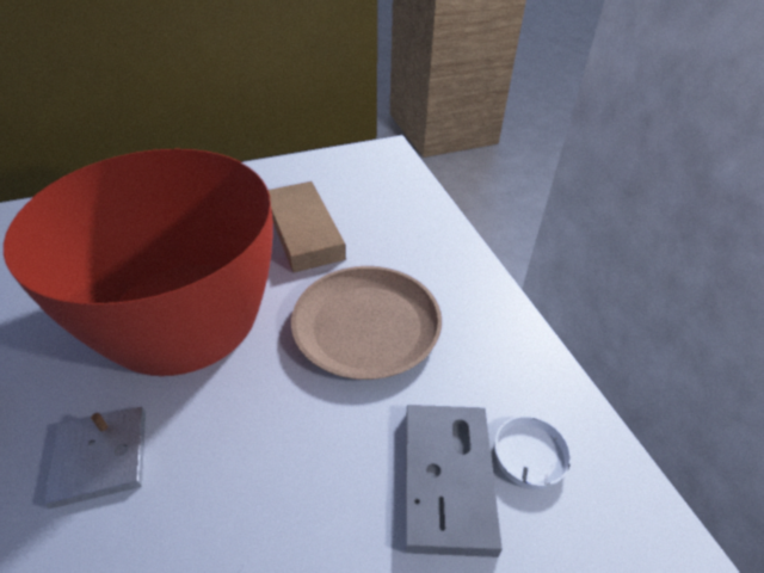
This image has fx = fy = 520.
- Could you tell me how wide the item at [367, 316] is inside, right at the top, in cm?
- 14.3 centimetres.
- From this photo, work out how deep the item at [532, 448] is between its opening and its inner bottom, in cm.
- 1.0 centimetres.
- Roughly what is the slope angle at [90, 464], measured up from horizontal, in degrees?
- 0°.
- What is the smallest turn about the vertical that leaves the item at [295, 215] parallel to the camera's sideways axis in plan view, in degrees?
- 68°.
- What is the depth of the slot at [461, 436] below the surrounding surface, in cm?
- 1.0 centimetres.
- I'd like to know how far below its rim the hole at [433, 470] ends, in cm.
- 0.5 centimetres.
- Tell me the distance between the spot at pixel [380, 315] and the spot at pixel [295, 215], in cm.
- 17.5 centimetres.
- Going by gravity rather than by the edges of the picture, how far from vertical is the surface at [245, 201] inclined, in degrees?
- 10°.
